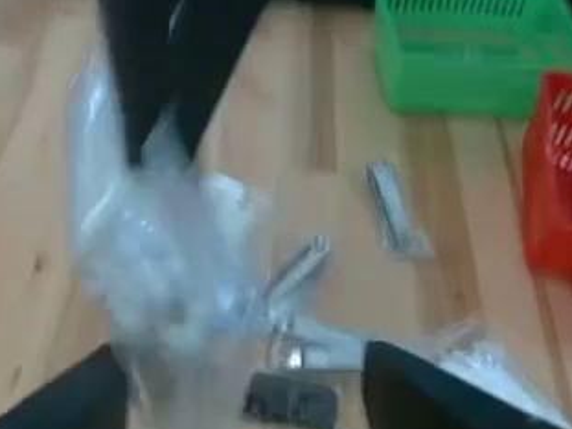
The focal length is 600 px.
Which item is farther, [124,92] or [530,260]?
[530,260]

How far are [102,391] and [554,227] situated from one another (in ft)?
1.161

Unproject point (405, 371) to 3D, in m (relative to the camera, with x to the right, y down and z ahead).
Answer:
(0.018, 0.024, 0.092)

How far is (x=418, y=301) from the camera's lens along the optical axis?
1.267ft

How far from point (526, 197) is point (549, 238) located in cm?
6.5

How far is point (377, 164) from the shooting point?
17.52 inches

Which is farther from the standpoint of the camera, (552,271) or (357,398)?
(552,271)

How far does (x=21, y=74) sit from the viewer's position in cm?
47.0

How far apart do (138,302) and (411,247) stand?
0.329 meters

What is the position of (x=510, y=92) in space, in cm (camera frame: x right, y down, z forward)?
(17.0, -9.2, 49.5)

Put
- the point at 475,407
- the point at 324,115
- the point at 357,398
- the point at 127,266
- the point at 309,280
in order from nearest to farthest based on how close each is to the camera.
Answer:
1. the point at 475,407
2. the point at 127,266
3. the point at 357,398
4. the point at 309,280
5. the point at 324,115

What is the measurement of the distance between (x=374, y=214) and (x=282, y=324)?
115 millimetres

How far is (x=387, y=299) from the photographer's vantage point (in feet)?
1.258

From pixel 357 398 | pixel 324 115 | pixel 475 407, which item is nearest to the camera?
pixel 475 407

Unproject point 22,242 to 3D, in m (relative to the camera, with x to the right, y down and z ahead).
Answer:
(-0.170, 0.017, 0.366)

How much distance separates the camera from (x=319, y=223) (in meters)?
0.415

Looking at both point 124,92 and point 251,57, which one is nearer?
point 124,92

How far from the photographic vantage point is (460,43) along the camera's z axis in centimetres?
56.1

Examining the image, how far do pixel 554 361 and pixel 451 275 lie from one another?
3.06 inches

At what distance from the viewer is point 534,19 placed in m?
0.555

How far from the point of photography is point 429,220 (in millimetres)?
432

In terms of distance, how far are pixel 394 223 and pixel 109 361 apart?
1.120 ft

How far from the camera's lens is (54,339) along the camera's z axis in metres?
0.327
